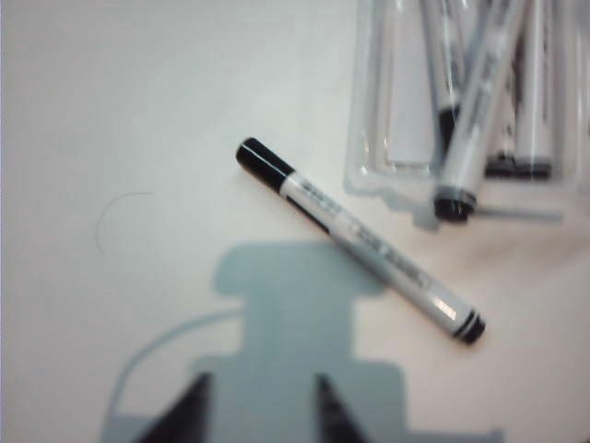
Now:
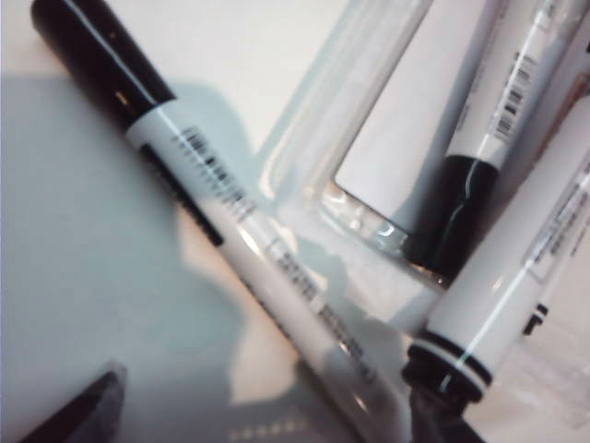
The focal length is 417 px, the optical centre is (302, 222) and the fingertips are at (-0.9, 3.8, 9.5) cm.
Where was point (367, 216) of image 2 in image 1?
[413, 171]
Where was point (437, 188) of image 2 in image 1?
[440, 133]
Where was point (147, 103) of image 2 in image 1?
[283, 176]
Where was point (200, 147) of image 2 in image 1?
[308, 188]
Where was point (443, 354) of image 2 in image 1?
[449, 196]
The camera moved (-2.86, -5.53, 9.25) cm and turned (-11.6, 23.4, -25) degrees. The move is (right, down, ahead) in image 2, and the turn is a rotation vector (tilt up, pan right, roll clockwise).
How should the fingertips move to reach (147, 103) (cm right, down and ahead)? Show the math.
In image 1: (283, 176)
Lens distortion: small
With the camera's turn undone = (283, 176) rotated by (11.6, -23.4, 25) degrees = (145, 35)
Disparity in y = 35 - 103 = -68 px
Pixels from centre = 35 - 222 = -187 px
Depth = (focal length * move down - pixels from centre * move ahead) / disparity = (417 * (-5.53) - (-187) * 9.25) / (-68) = (-2306.01 - (-1729.75)) / (-68) = -576.26 / (-68) = 8.5 cm
Right of the camera = (x - centre x) * depth / focal length = (147 - 302) * 8.5 / 417 = -3.2 cm
Down from the camera = (y - centre y) * depth / focal length = (103 - 222) * 8.5 / 417 = -2.4 cm
Offset = (right, down, depth) - fingertips = (-3.2, -2.4, 8.5) - (-0.9, 3.8, 9.5) = (-2.3, -6.2, -1.0) cm
If I closed now, would that point be between the fingertips? no
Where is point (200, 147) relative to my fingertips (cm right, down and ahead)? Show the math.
In image 1: (308, 188)
Lens distortion: small
With the camera's turn undone = (308, 188) rotated by (11.6, -23.4, 25) degrees = (167, 63)
Disparity in y = 63 - 147 = -84 px
Pixels from centre = 63 - 222 = -159 px
Depth = (focal length * move down - pixels from centre * move ahead) / disparity = (417 * (-5.53) - (-159) * 9.25) / (-84) = (-2306.01 - (-1470.75)) / (-84) = -835.26 / (-84) = 9.9 cm
Right of the camera = (x - centre x) * depth / focal length = (200 - 302) * 9.9 / 417 = -2.4 cm
Down from the camera = (y - centre y) * depth / focal length = (147 - 222) * 9.9 / 417 = -1.8 cm
Offset = (right, down, depth) - fingertips = (-2.4, -1.8, 9.9) - (-0.9, 3.8, 9.5) = (-1.5, -5.6, 0.4) cm
If I closed now, would that point be between the fingertips? no
